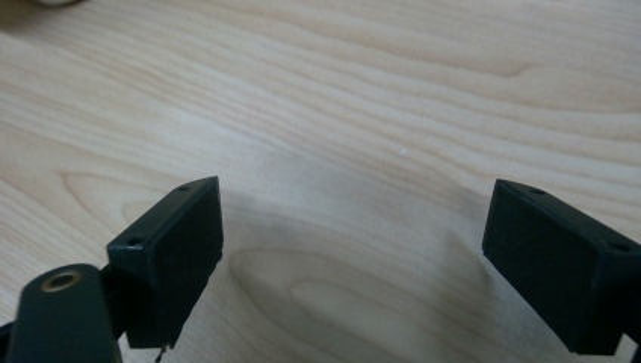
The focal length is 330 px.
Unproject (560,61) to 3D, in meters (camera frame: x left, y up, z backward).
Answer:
(-0.107, 0.054, -0.146)

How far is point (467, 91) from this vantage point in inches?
5.45

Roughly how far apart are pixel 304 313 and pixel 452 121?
0.09 m

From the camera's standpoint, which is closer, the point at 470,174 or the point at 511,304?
the point at 511,304

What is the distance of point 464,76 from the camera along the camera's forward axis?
5.61 inches

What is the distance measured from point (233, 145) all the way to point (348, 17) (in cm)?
9.1

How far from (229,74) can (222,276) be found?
8.9 centimetres

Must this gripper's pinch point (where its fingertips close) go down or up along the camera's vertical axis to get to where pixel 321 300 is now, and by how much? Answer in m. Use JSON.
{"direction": "down", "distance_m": 0.030}

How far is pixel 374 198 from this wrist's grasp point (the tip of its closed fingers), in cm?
1.1

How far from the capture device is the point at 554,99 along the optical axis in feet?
0.44

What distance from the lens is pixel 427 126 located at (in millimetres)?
130

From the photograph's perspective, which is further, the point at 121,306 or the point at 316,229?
the point at 316,229

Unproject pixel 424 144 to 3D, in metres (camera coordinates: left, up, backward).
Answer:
(-0.040, 0.014, -0.126)

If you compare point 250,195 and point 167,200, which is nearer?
point 167,200

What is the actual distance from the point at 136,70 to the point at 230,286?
112 mm

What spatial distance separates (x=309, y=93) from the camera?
14.1 centimetres

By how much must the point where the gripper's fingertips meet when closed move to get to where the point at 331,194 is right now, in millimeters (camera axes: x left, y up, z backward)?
(5, 2, -5)

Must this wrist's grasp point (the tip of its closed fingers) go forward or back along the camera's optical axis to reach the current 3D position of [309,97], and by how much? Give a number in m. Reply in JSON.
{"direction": "forward", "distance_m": 0.027}

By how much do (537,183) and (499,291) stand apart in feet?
0.14

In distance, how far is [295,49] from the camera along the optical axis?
15.4 centimetres

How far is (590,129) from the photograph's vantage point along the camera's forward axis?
0.13 m

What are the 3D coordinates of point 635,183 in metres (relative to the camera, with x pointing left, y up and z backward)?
(-0.112, -0.001, -0.116)

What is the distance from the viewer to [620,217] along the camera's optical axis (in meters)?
0.11

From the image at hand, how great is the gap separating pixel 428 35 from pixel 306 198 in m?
0.10

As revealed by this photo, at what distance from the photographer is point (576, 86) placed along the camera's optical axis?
13.8cm

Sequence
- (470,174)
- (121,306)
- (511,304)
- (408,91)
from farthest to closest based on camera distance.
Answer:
1. (408,91)
2. (470,174)
3. (511,304)
4. (121,306)

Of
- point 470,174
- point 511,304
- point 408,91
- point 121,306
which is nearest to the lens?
point 121,306
